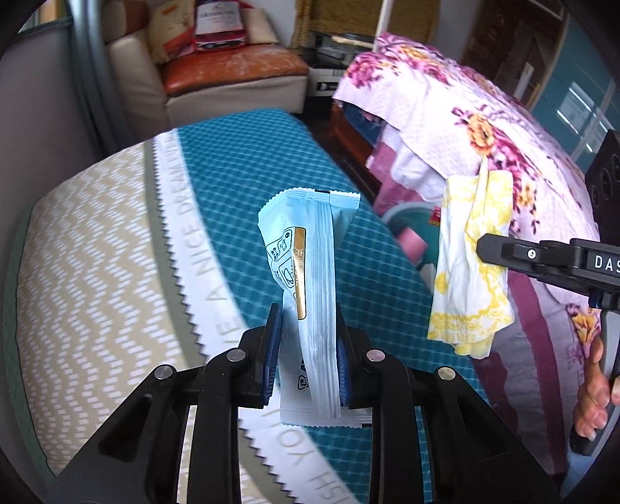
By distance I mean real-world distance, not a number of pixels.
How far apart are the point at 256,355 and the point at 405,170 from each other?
57.2cm

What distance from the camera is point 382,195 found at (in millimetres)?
615

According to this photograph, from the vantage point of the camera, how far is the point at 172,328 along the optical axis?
18.2cm

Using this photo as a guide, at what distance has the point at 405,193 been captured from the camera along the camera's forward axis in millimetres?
580

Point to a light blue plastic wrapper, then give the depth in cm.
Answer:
(310, 248), 10.6 cm

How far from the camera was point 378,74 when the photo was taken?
0.510 metres

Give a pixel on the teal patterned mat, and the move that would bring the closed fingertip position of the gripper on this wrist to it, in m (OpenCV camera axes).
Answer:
[233,163], offset (-0.092, -0.152, 0.159)

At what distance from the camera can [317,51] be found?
50.35 inches

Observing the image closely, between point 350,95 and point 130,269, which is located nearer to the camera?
point 130,269

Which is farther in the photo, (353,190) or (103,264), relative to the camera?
(353,190)

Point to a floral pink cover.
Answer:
(484, 128)

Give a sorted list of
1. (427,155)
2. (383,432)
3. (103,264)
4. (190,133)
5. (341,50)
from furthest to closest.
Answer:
(341,50) → (427,155) → (190,133) → (103,264) → (383,432)

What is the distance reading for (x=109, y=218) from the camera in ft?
0.744

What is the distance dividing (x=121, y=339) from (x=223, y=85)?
99.1 centimetres

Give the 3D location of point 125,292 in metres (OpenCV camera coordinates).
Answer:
(-0.178, 0.041, 0.189)

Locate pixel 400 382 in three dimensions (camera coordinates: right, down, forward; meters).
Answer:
(0.030, 0.040, 0.061)

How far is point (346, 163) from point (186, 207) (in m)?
0.960

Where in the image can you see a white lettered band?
(186, 248)

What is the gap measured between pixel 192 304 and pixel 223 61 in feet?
3.514

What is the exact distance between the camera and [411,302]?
8.64 inches

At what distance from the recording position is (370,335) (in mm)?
200
